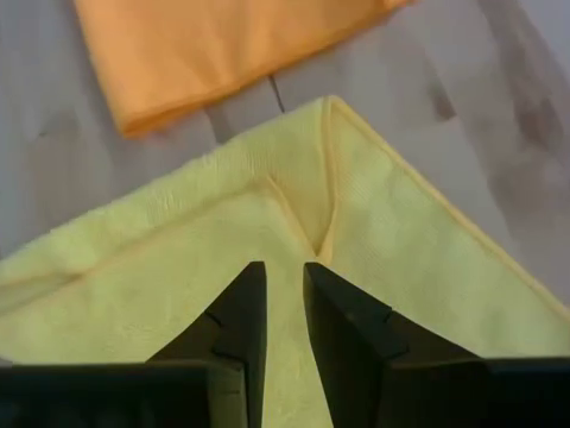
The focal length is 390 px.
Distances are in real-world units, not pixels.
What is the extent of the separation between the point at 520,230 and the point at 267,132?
145 mm

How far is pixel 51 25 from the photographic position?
0.265 metres

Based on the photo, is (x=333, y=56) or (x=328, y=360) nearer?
(x=328, y=360)

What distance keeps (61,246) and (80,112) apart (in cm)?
9.3

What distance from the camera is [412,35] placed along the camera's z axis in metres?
0.224

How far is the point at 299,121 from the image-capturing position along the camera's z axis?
0.222m

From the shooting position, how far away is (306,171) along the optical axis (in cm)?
22.0

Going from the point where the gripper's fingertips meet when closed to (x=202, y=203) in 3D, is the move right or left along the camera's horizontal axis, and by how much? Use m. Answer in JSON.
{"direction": "left", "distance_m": 0.053}

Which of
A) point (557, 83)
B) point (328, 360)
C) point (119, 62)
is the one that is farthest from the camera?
point (119, 62)

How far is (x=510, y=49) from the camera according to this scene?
0.215 meters

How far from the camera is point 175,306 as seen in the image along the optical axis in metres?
0.230

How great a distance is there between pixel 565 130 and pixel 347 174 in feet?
0.369

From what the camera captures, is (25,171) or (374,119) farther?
(25,171)

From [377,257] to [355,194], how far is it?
0.036 meters

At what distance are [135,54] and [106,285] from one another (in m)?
0.150

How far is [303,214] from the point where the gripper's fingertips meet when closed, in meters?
0.112

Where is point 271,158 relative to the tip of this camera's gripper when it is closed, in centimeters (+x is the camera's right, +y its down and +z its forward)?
(-1.1, -5.0, 11.5)

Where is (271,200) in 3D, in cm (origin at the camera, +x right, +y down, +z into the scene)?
(-0.8, -0.8, 22.2)

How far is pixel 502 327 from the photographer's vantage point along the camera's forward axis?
0.672 ft

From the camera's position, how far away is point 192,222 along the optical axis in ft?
0.758

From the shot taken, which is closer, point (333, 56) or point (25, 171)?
point (333, 56)

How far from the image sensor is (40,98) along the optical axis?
0.262 metres

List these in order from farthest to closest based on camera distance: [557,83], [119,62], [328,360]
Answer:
[119,62] → [557,83] → [328,360]

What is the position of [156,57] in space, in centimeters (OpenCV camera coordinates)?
(-8.3, -10.0, 24.2)

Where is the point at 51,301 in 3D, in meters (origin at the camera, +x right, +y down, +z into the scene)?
(-0.153, 0.057, 0.242)

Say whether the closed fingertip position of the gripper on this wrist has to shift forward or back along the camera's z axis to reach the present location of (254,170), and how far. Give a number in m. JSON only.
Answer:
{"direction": "forward", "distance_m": 0.117}

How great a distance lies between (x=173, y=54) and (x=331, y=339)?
0.715ft
